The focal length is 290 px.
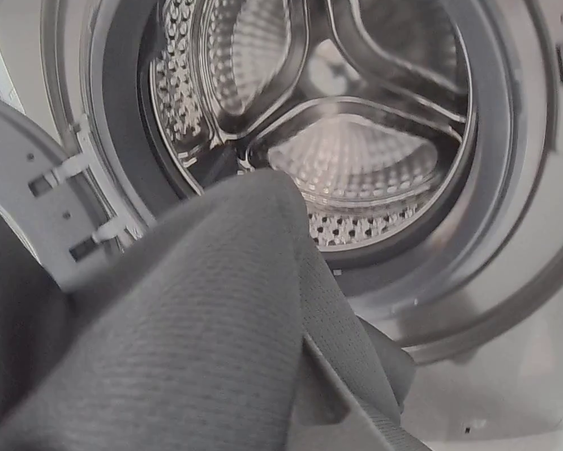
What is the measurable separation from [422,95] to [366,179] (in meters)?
0.16

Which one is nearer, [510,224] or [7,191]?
[510,224]

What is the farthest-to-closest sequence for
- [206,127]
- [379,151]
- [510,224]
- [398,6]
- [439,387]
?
[206,127], [379,151], [398,6], [439,387], [510,224]

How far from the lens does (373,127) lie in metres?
0.43

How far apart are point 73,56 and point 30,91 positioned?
113mm

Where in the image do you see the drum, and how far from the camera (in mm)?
(318, 97), 423 mm

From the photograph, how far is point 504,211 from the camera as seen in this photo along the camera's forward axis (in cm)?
14.8

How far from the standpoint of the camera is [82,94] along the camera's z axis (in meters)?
0.22

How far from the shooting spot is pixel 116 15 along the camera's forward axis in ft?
0.51

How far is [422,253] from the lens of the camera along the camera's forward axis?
0.21 m

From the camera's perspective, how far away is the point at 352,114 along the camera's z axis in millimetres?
425

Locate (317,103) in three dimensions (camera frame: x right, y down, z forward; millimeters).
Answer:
(59, -187, 431)

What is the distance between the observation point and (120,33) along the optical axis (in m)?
0.18

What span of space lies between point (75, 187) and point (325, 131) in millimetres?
368

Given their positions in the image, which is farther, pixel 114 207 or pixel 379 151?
pixel 379 151

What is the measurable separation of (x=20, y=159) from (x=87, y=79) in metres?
0.10

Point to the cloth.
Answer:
(184, 358)

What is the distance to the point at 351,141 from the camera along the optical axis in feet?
1.49

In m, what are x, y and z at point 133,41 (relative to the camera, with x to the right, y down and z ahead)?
(-0.127, -0.153, 0.199)
